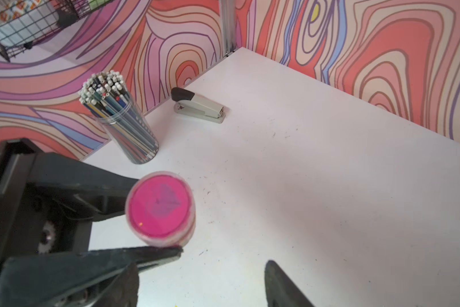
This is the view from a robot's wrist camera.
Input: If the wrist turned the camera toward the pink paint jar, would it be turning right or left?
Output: left
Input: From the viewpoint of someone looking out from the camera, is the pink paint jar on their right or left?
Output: left
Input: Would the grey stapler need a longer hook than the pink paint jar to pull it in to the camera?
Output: yes
